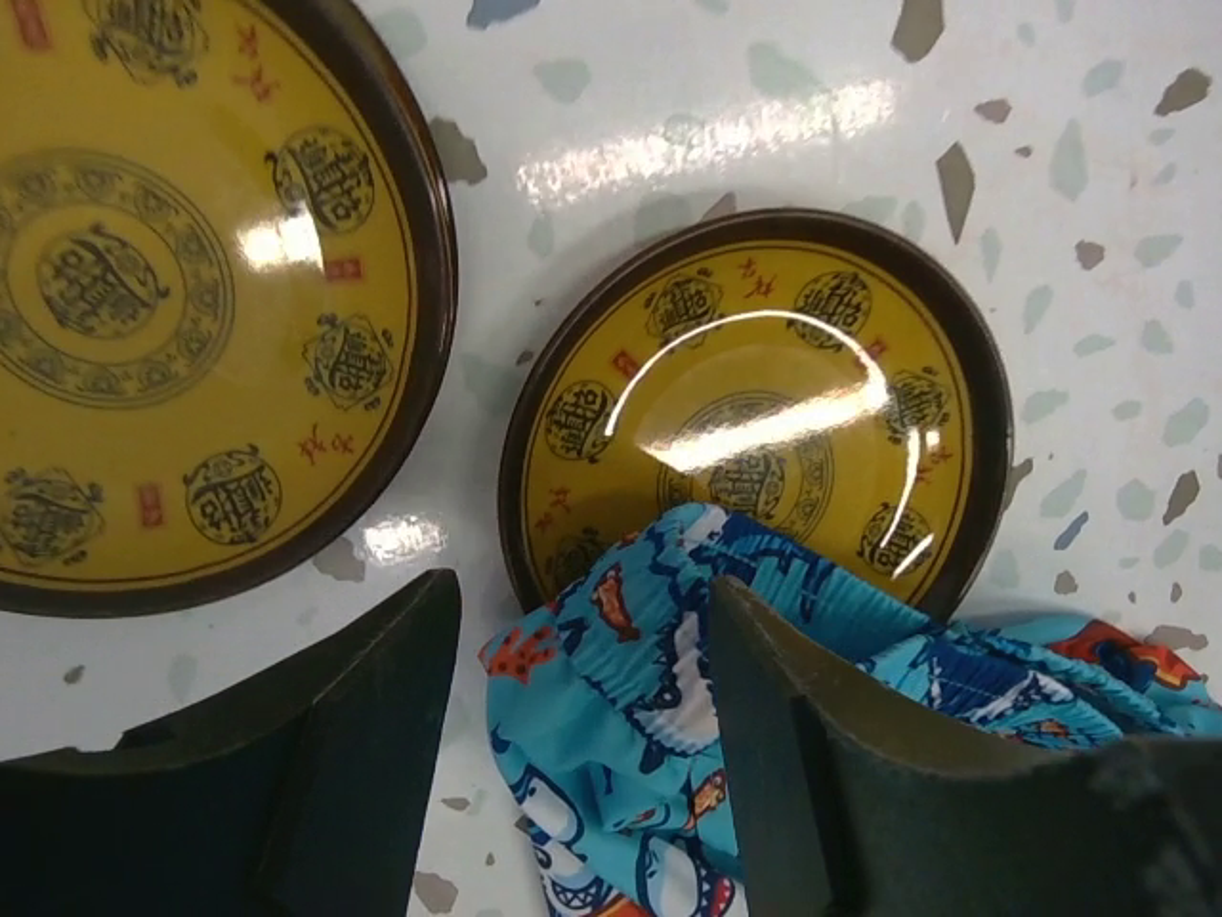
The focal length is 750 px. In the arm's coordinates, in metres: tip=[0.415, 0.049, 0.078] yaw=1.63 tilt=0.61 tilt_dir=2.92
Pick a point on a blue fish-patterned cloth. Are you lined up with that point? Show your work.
Blue fish-patterned cloth: pixel (600, 702)
Where the gripper would land if lowered vertically: (549, 502)
Offset right in the picture: about 0.007 m
Offset up in the picture: about -0.036 m
Picture right, in the arm's axes = (cos(yaw), sin(yaw)) = (cos(1.63), sin(1.63)) = (-0.059, 0.998)
Picture up, in the arm's axes = (-sin(yaw), cos(yaw)) = (-0.998, -0.059)
Move = offset right * picture right + offset up * picture up = 0.007 * (-0.059, 0.998) + (-0.036) * (-0.998, -0.059) = (0.036, 0.009) m
Goal = tip + move = (0.415, 0.049) + (0.036, 0.009) = (0.451, 0.058) m
Distance to move = sqrt(0.036^2 + 0.009^2) = 0.037 m
Lined up (within 0.02 m)? 0.037 >= 0.02, so no
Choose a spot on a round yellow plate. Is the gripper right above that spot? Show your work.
Round yellow plate: pixel (783, 367)
Where the gripper would land if lowered vertically: (549, 502)
Offset right in the picture: about 0.067 m
Offset up in the picture: about 0.034 m
Picture right, in the arm's axes = (cos(yaw), sin(yaw)) = (cos(1.63), sin(1.63)) = (-0.059, 0.998)
Picture up, in the arm's axes = (-sin(yaw), cos(yaw)) = (-0.998, -0.059)
Move = offset right * picture right + offset up * picture up = 0.067 * (-0.059, 0.998) + 0.034 * (-0.998, -0.059) = (-0.038, 0.065) m
Goal = tip + move = (0.415, 0.049) + (-0.038, 0.065) = (0.377, 0.114) m
Distance to move = sqrt((-0.038)^2 + 0.065^2) = 0.075 m
Lined up (within 0.02 m)? 0.075 >= 0.02, so no
